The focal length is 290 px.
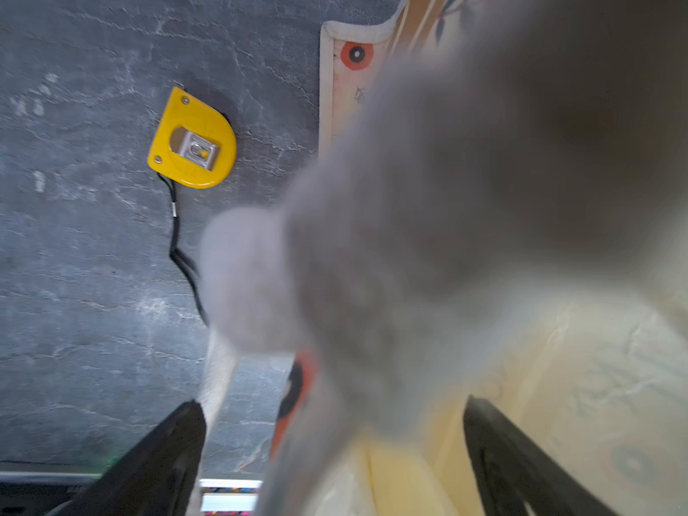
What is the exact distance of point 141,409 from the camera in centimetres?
26.0

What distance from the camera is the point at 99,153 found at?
207mm

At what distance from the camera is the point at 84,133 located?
20.1 centimetres

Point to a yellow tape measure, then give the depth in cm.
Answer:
[193, 138], 20.2 cm

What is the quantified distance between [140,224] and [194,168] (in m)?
0.07

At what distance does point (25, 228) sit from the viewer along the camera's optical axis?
20.3 cm

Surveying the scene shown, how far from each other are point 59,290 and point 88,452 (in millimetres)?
152

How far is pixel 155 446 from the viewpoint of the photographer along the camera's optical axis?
3.03 inches

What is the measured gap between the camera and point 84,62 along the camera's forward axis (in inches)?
7.56

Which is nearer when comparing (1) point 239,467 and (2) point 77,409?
(2) point 77,409

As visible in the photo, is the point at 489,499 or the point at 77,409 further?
the point at 77,409

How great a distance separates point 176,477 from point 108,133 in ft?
0.75

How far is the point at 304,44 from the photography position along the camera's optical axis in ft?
0.76

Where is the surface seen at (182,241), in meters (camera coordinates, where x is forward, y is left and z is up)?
(0.238, 0.137, 0.013)

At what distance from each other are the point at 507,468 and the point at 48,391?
337 mm

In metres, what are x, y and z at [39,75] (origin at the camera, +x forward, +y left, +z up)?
(0.186, 0.210, 0.117)

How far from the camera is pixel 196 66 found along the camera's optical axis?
213 millimetres
